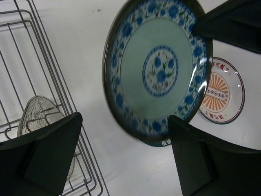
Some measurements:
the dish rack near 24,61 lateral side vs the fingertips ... left
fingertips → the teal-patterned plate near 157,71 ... 6cm
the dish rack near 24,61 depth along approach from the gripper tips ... 19cm
